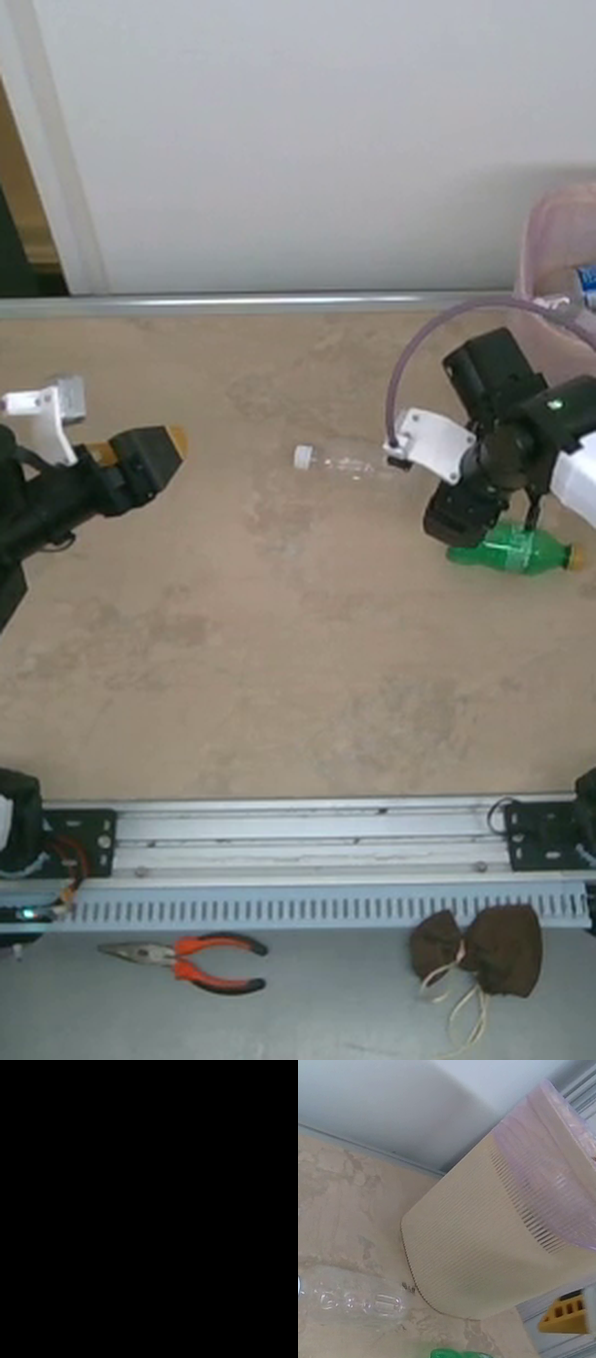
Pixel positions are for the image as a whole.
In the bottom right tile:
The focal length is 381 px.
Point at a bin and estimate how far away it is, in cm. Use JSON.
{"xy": [493, 1245], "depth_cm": 48.6}
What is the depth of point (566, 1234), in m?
0.443
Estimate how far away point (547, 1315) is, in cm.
37.2
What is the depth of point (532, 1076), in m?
0.817
